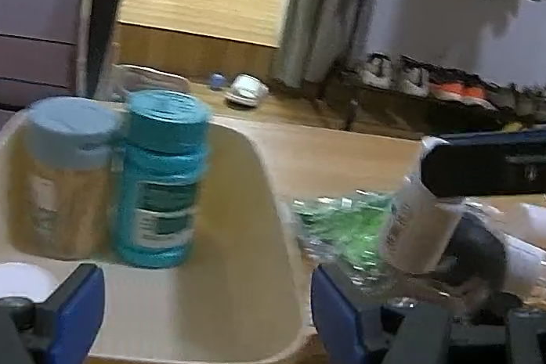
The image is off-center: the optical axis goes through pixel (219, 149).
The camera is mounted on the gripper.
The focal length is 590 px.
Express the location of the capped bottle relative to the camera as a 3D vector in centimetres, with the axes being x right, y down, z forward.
[-2.5, 2.6, 30.2]
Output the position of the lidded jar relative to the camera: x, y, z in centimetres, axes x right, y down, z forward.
[-7.6, 2.6, 29.7]
